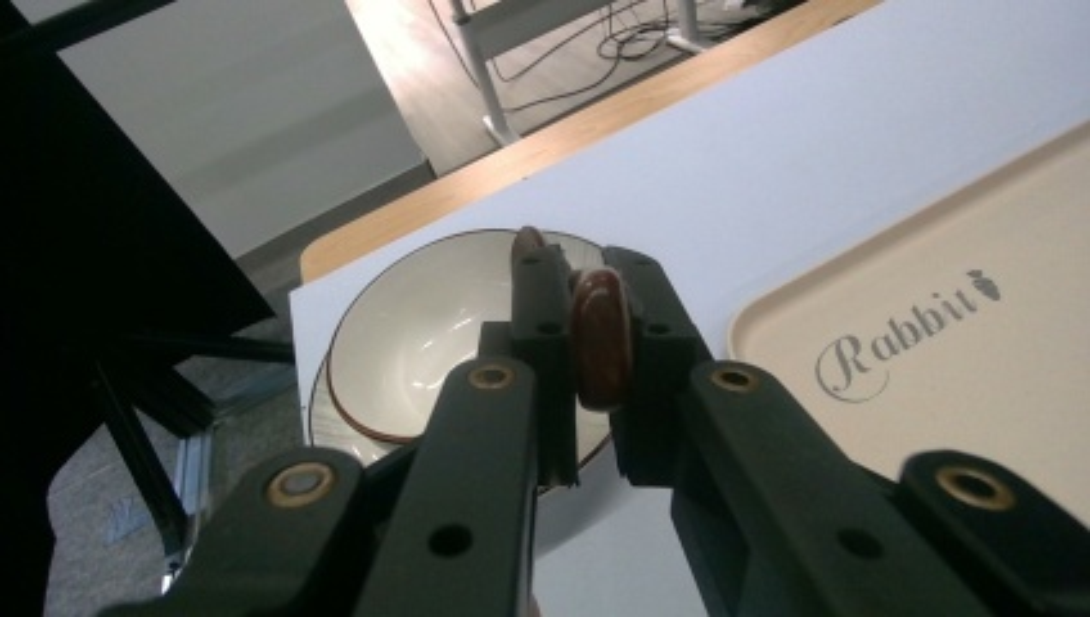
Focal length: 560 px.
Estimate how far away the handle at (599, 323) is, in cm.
9.3
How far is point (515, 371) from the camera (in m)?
0.079
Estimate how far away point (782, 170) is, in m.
0.362
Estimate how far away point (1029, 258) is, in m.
0.263
